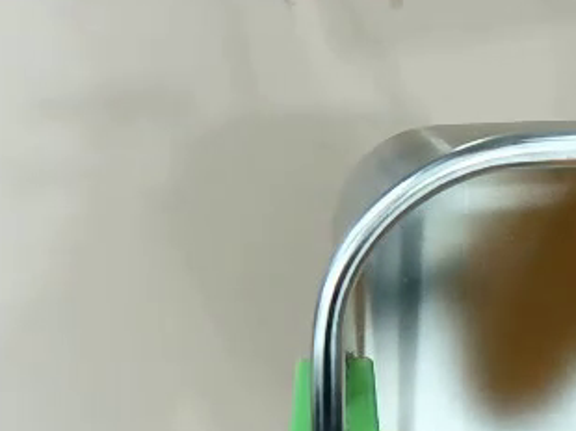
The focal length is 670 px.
Input: Estimate the true distance between point (383, 136) and point (138, 41).
Output: 13.4 centimeters
Input: Find the depth of point (383, 136).
Output: 33.7 centimeters
Input: Say how far point (95, 216) is from point (231, 400).
Output: 12.2 centimeters
Input: Can you tell how far point (231, 400) is from the camera?
Output: 35.6 centimeters
Input: Looking at this photo, what's the depth of point (138, 41)?
Output: 33.0 centimeters
Input: Point (194, 305) to point (357, 123), how far?
Output: 12.6 centimeters
Input: What is the depth value of point (116, 418)?
Output: 35.7 centimeters
Input: Camera distance of point (194, 305)?
Output: 34.9 centimeters
